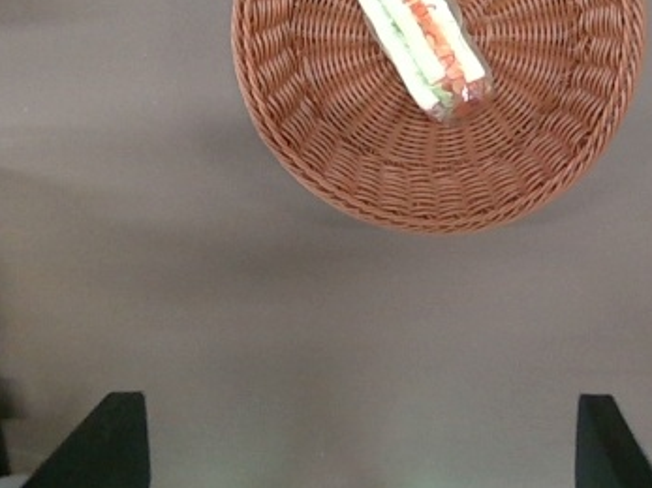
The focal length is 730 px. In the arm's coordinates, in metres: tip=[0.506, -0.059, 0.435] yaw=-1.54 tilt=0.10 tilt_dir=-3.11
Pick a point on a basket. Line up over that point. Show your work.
Basket: at (568, 124)
Going straight down, the gripper lands at: (403, 96)
Error right in the picture ≈ 0.126 m
Error up in the picture ≈ -0.020 m
Picture right, in the arm's axes = (cos(yaw), sin(yaw)) = (cos(-1.54), sin(-1.54)) = (0.031, -1.000)
Picture up, in the arm's axes = (-sin(yaw), cos(yaw)) = (1.000, 0.031)
Move = error right * picture right + error up * picture up = 0.126 * (0.031, -1.000) + (-0.020) * (1.000, 0.031) = (-0.016, -0.127) m
Goal = tip + move = (0.506, -0.059) + (-0.016, -0.127) = (0.490, -0.186) m
Distance to move = sqrt((-0.016)^2 + (-0.127)^2) = 0.128 m
Lined up before moving (within 0.02 m)? 0.128 >= 0.02, so no
